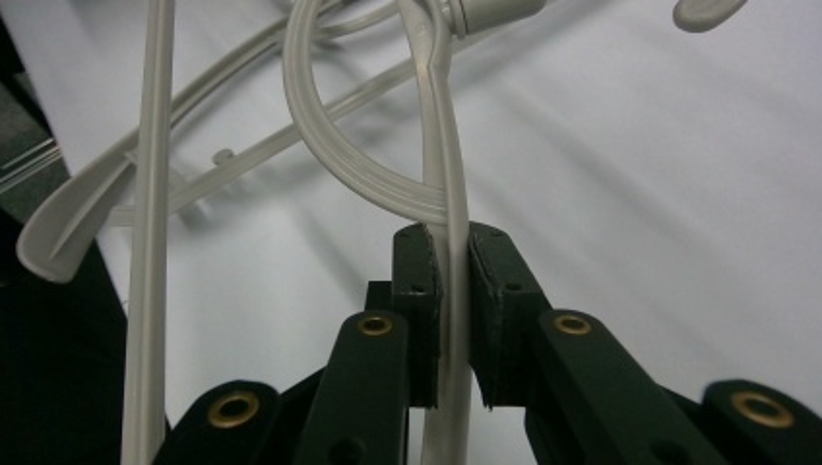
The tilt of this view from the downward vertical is 27°.
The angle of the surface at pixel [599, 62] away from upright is 90°.
